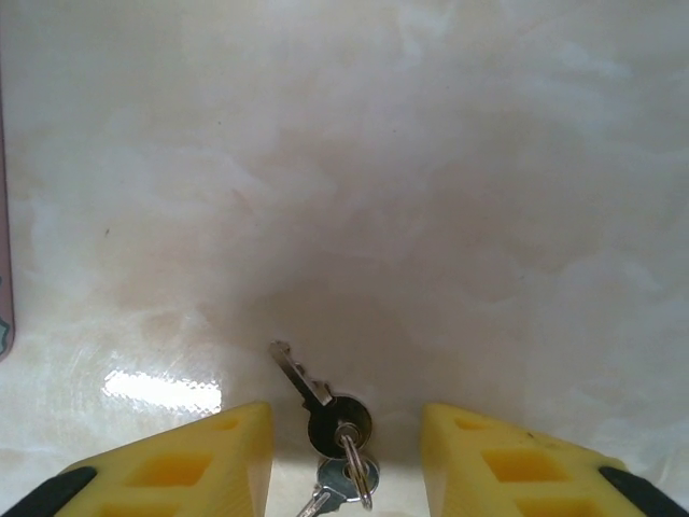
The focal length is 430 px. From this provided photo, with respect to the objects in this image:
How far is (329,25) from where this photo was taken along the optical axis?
0.08 m

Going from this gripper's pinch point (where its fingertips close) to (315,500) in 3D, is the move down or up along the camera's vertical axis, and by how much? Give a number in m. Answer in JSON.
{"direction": "down", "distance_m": 0.020}

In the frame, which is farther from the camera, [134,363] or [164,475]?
[134,363]

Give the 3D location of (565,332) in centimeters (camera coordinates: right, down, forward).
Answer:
(4.5, 1.4, 8.6)

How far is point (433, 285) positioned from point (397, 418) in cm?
3.1

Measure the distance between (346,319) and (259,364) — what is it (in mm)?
22

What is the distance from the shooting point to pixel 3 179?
0.292 ft

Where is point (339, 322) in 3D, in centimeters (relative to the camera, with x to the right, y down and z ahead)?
(-0.1, 1.3, 9.0)

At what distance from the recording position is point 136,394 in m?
0.10

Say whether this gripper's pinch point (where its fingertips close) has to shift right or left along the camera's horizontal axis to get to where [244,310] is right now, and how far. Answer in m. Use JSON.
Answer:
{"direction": "left", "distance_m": 0.022}

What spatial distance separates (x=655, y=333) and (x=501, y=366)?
3.1cm

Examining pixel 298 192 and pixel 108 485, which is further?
pixel 298 192

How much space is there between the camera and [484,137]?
0.262ft

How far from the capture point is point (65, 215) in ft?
0.30

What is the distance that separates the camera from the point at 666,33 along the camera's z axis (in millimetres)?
74

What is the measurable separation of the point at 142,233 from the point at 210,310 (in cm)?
2.2

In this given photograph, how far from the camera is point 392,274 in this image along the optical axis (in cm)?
8.7

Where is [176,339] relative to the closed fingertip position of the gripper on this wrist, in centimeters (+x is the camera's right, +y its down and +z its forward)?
(-3.8, -1.8, 0.0)

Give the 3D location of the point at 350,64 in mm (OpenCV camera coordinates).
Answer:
(1, -38, 80)

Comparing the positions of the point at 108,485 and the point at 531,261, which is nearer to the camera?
the point at 108,485

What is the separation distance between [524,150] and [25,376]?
12.1 cm

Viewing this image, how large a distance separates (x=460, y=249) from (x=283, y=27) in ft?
0.18

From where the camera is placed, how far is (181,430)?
76 mm

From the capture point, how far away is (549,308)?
8.5cm

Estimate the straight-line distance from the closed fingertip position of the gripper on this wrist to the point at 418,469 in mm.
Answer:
19
